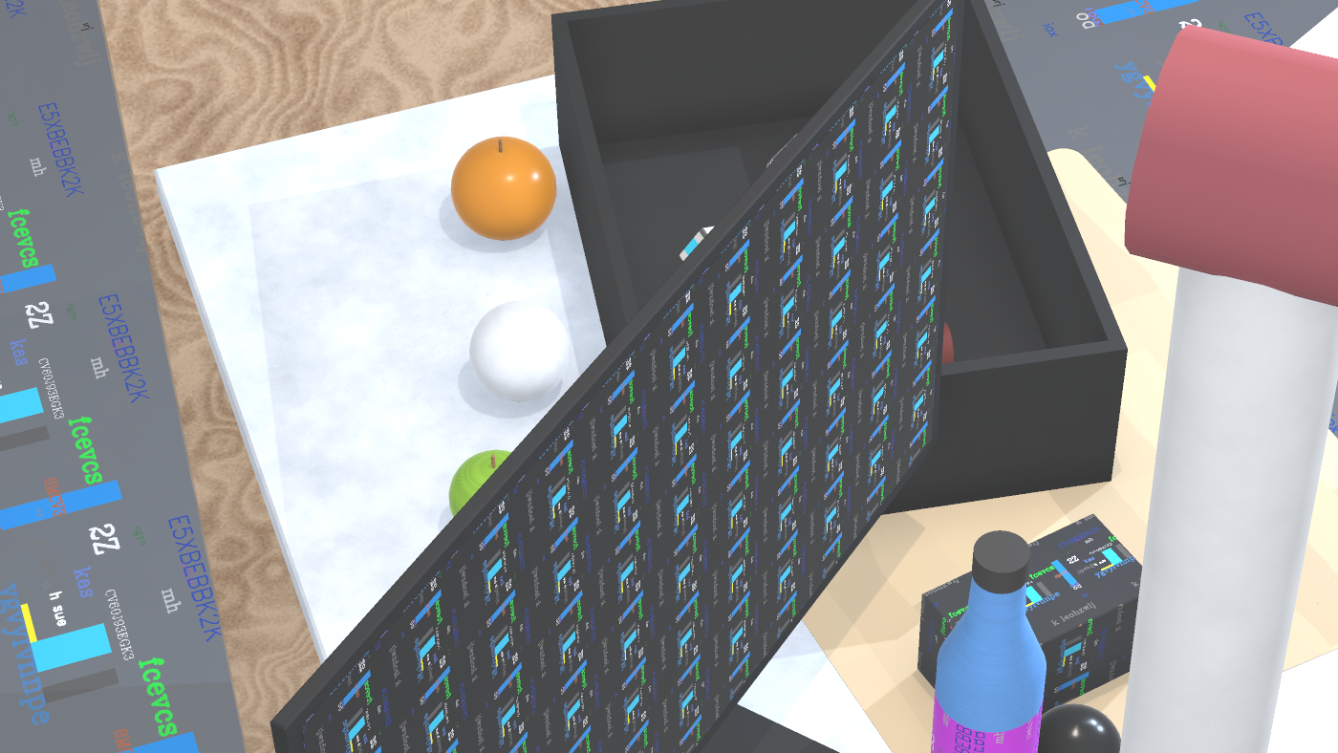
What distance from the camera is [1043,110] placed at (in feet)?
11.631

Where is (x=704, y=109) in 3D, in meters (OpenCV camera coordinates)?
(0.026, -0.194, 2.149)

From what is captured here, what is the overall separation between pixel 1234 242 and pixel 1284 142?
4.0 cm

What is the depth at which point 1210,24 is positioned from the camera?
365.4 centimetres

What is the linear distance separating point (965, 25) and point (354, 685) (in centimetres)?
98.9

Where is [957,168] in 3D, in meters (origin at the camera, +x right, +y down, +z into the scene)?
(0.207, -0.149, 2.129)

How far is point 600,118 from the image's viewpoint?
7.013 feet

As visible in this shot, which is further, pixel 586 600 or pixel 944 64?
pixel 944 64

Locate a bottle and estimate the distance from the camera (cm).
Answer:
[991,659], 160.0 cm

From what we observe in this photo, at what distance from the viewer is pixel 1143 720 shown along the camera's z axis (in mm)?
1299

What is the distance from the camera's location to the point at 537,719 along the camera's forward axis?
4.730 ft

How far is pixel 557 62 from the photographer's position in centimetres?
207.7

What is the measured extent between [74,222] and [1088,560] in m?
1.934

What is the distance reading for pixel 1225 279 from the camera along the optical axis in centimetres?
107.4

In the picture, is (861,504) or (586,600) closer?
(586,600)

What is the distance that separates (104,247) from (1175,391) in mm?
2421

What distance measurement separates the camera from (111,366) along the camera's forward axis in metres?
3.270

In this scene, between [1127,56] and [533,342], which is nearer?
[533,342]
